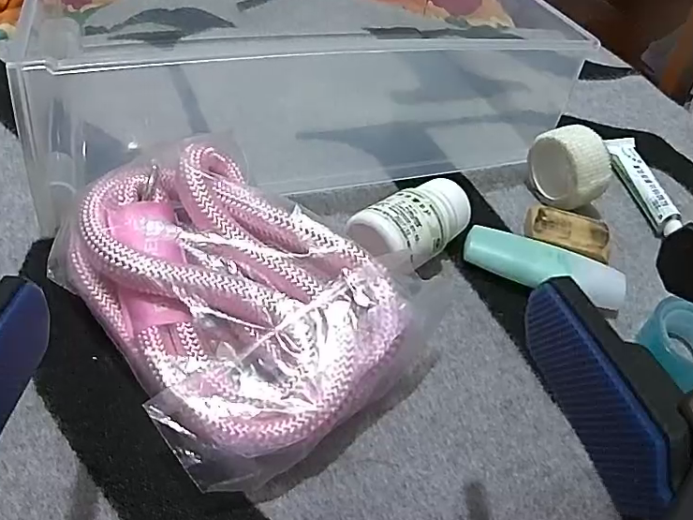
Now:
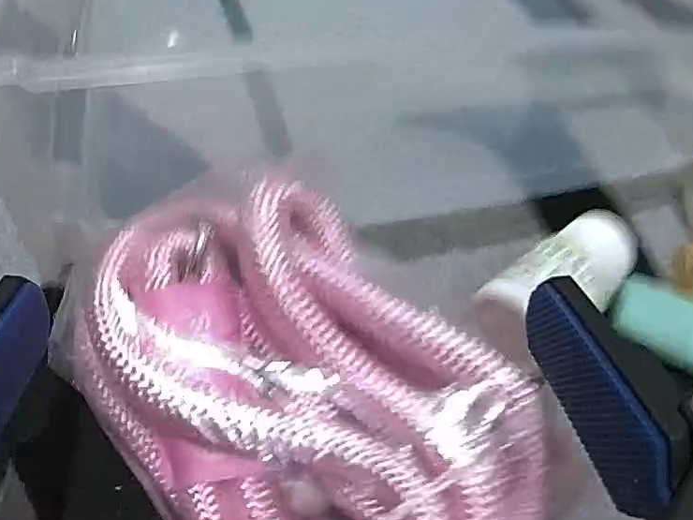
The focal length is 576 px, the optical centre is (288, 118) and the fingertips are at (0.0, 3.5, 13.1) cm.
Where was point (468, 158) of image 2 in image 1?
[350, 159]
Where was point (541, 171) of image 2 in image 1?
[411, 164]
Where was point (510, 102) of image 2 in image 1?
[386, 119]
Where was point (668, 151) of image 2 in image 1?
[522, 150]
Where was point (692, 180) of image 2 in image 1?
[534, 162]
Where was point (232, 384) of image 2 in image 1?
[170, 255]
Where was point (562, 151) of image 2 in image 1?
[429, 151]
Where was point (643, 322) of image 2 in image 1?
[487, 254]
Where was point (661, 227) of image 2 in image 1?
[513, 199]
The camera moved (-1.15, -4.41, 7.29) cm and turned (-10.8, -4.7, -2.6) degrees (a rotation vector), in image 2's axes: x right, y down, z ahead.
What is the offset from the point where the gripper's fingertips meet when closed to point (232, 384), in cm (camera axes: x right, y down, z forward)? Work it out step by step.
Match in image 1: (170, 255)
Lens distortion: large, but it mostly cancels out here
With the camera's turn undone = (170, 255) rotated by (10.8, 4.7, 2.6) degrees = (218, 139)
Parallax in y = 139 - 384 = -245 px
Pixels from centre = 139 - 118 = 21 px
Depth = (focal length · move down - pixels from centre · move ahead) / parallax = (576 · (-4.41) - 21 · 7.29) / (-245) = (-2540.16 - 153.09) / (-245) = -2693.25 / (-245) = 11.0 cm
Right of the camera ≈ -1.1 cm
Down from the camera ≈ 5.5 cm
Offset = (right, down, depth) - fingertips = (-1.1, 5.5, 11.0) - (0.0, 3.5, 13.1) = (-1.1, 2.0, -2.1) cm
Between the fingers? maybe
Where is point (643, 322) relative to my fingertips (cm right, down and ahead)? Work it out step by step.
Match in image 1: (487, 254)
Lens distortion: too large to triangulate
Depth ≈ 13.9 cm
Right of the camera ≈ 10.5 cm
Down from the camera ≈ 6.0 cm
Offset = (right, down, depth) - fingertips = (10.5, 6.0, 13.9) - (0.0, 3.5, 13.1) = (10.5, 2.5, 0.8) cm
Between the fingers? no
